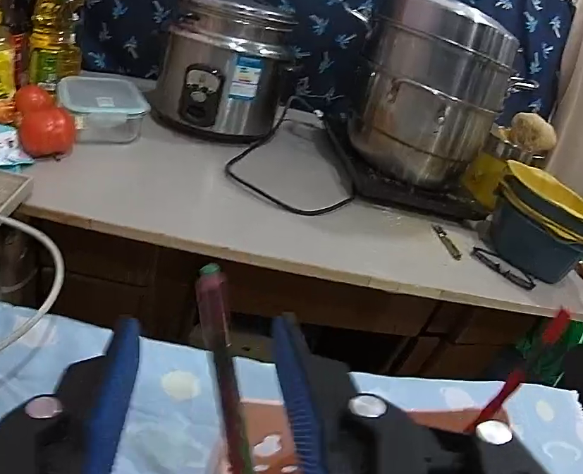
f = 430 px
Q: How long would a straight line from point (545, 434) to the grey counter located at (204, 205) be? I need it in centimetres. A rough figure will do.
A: 55cm
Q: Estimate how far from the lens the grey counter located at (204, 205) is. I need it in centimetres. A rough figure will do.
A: 58cm
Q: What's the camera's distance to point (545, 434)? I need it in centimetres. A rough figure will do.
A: 43cm
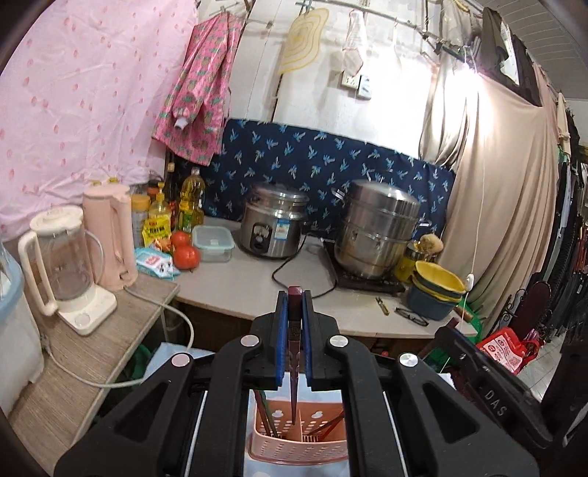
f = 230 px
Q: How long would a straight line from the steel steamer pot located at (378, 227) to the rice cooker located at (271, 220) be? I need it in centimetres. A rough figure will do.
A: 36cm
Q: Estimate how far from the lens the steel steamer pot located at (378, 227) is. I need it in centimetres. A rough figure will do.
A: 70cm
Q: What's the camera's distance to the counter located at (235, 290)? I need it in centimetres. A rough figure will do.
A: 63cm
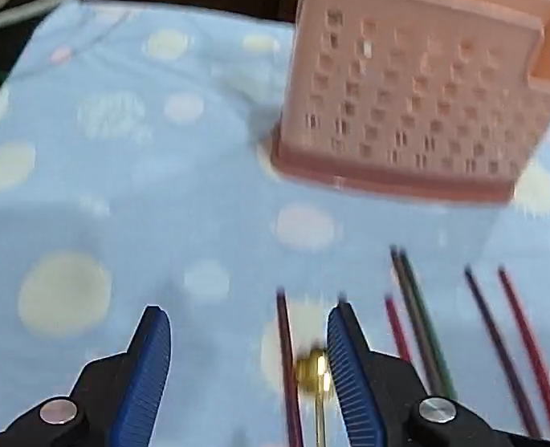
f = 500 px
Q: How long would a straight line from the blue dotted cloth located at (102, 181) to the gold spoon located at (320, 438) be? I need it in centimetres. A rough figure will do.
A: 21cm
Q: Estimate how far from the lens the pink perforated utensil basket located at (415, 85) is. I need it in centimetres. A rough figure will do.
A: 27cm
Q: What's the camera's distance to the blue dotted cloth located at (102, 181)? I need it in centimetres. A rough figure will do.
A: 31cm
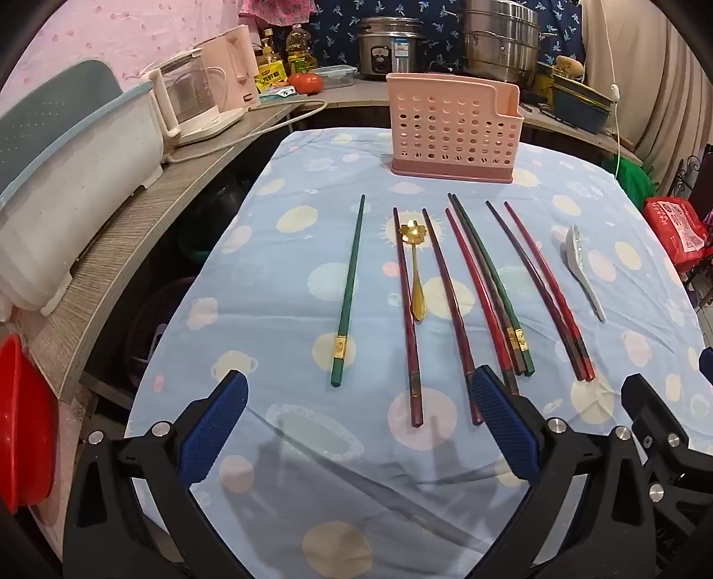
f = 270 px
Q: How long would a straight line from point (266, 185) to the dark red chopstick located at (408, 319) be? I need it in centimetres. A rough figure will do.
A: 32cm
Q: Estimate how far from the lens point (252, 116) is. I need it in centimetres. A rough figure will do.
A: 51cm
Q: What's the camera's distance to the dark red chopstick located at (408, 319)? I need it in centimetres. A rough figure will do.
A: 22cm
